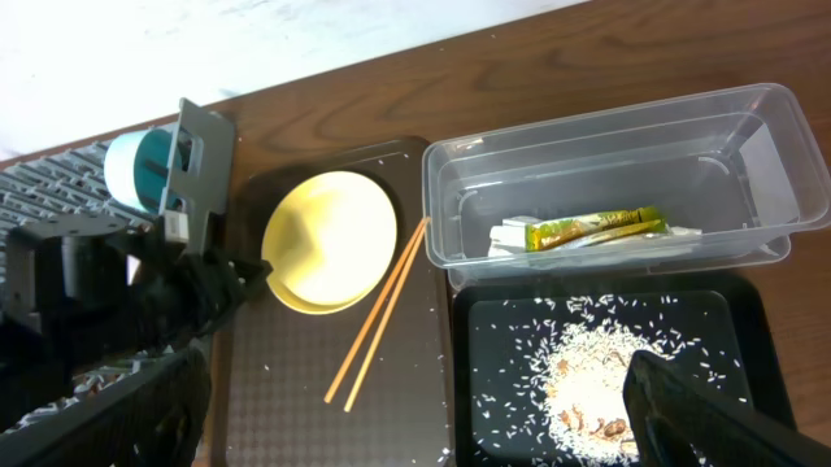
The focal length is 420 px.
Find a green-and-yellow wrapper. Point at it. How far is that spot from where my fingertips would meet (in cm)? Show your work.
Where the fingertips would meet: at (410, 386), depth ≈ 9.5 cm
Green-and-yellow wrapper: at (549, 234), depth ≈ 42.8 cm
Ahead = object depth - fingertip depth = 42.8 - 9.5 = 33.3 cm
Right of the fingertips ≈ 14.1 cm
Down from the fingertips ≈ -3.2 cm
Total distance = √(ahead² + right² + down²) = √(33.3² + 14.1² + (-3.2)²) = 36.3 cm
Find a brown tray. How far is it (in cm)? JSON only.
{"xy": [275, 427], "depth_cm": 48.5}
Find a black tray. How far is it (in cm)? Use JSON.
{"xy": [731, 330], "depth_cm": 38.1}
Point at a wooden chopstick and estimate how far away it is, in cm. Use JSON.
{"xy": [410, 247], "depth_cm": 50.7}
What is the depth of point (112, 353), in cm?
33.1
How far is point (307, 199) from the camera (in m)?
0.577
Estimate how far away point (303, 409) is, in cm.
48.2
